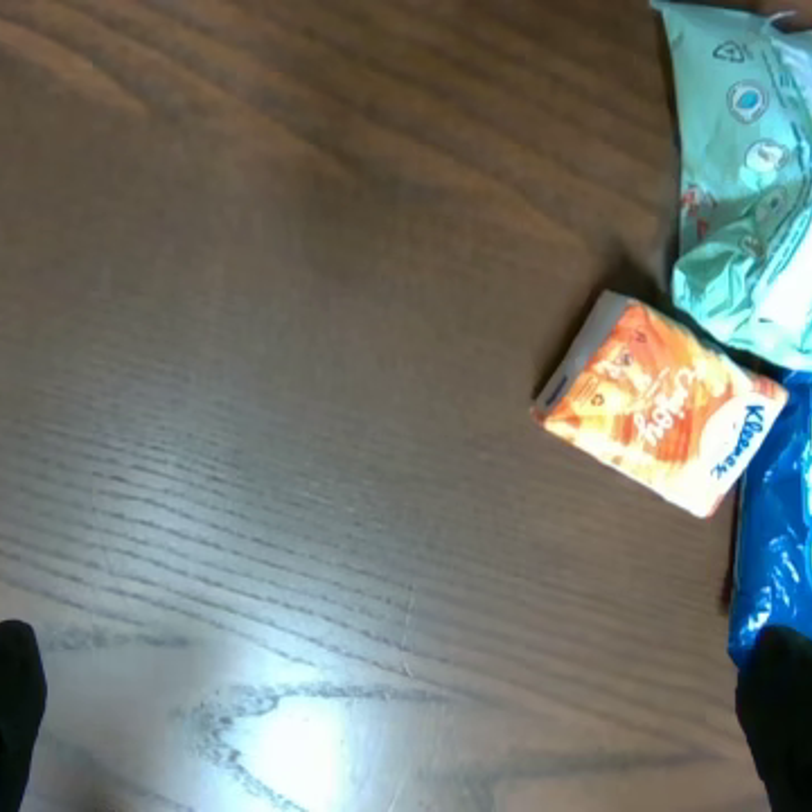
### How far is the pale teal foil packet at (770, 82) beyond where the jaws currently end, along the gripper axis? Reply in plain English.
The forward distance from the fingertips along the approach axis to the pale teal foil packet at (770, 82) is 0.179 m.

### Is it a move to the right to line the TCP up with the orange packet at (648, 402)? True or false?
True.

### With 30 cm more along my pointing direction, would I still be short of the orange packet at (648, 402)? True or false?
False.

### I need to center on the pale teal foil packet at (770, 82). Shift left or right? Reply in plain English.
With respect to the fingers, the pale teal foil packet at (770, 82) is located on the right.

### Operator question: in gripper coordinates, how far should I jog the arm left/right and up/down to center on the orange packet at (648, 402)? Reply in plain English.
To line the gripper up with the orange packet at (648, 402) in its own frame, it should move 0.089 m right and 0.035 m down.

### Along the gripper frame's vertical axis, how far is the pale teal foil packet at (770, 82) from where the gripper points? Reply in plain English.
The TCP, moving up or down in the gripper frame to center on the pale teal foil packet at (770, 82), needs to go 0.064 m up.

